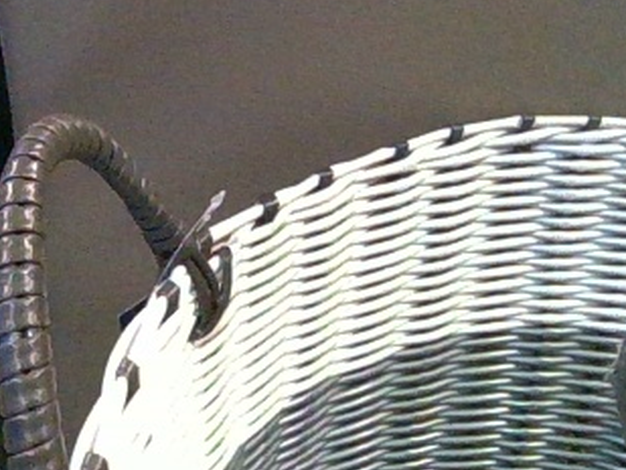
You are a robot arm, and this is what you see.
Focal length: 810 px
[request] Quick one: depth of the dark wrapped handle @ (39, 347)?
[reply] About 15 centimetres
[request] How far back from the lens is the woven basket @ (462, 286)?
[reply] About 41 centimetres
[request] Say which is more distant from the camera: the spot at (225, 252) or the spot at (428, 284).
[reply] The spot at (428, 284)
